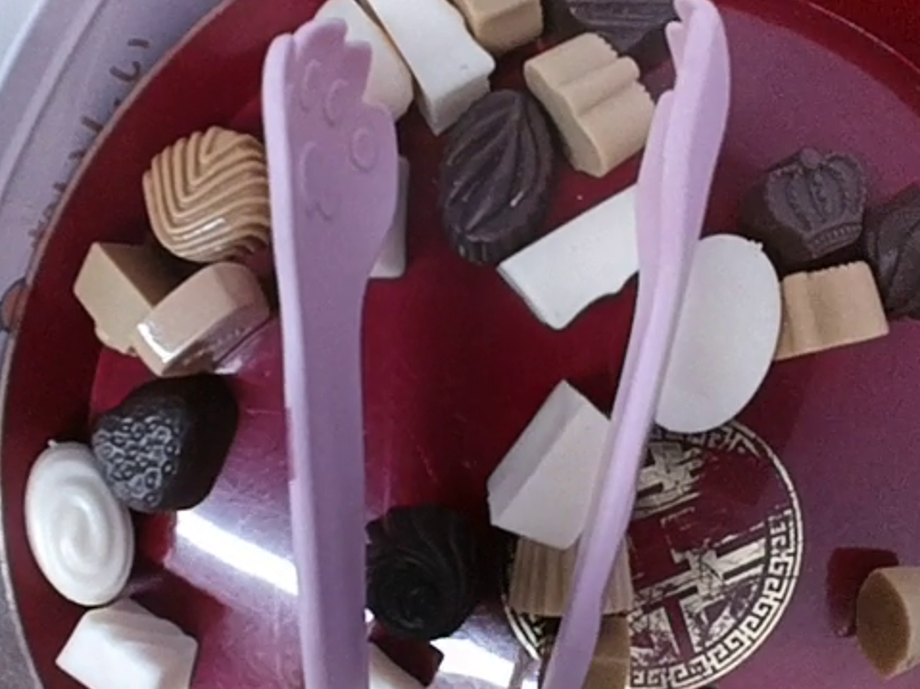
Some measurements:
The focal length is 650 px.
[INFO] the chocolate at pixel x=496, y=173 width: 2.2 cm
